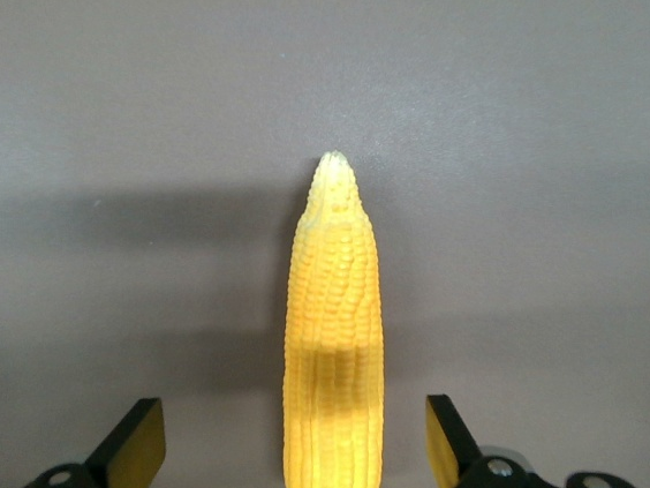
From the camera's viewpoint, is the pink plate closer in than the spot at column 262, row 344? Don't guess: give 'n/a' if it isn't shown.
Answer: n/a
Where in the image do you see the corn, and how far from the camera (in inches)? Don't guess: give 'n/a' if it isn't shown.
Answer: column 334, row 330, 7.2 in
